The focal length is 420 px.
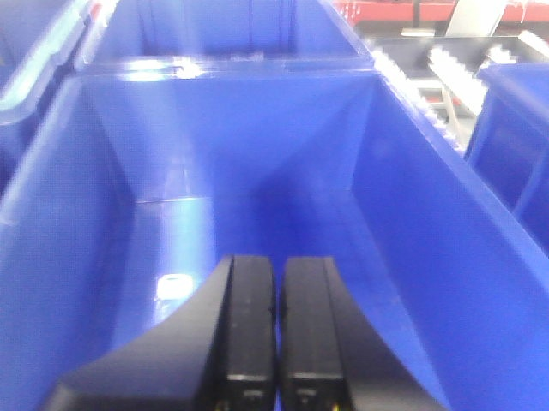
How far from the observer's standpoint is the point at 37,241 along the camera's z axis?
0.983ft

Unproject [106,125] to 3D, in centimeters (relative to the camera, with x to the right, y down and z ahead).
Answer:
(-17.3, -6.9, 47.2)

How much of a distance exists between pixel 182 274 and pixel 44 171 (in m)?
0.185

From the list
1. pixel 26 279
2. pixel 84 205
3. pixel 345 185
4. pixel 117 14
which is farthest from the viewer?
pixel 117 14

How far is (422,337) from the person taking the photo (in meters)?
0.399

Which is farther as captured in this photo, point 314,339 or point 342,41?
point 342,41

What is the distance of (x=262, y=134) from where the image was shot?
506 mm

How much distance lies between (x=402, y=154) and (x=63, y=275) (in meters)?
0.326

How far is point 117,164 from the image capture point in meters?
0.499

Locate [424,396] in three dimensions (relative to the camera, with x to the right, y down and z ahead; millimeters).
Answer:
(25, 33, 67)

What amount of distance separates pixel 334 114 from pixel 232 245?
0.642 ft

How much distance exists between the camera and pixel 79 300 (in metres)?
0.370

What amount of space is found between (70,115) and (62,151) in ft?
0.161

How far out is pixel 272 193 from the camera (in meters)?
0.560

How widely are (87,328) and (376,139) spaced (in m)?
0.353

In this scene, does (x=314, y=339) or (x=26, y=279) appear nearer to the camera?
(x=314, y=339)

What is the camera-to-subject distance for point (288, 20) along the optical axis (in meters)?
0.874

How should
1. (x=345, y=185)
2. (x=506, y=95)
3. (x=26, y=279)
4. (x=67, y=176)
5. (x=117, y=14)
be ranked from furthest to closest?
1. (x=117, y=14)
2. (x=345, y=185)
3. (x=506, y=95)
4. (x=67, y=176)
5. (x=26, y=279)

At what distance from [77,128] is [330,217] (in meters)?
0.303

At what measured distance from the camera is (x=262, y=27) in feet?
2.914

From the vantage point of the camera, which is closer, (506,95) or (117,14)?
(506,95)

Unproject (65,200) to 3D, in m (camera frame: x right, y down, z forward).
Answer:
(-0.164, 0.011, 0.355)

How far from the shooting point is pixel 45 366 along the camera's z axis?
0.297 m
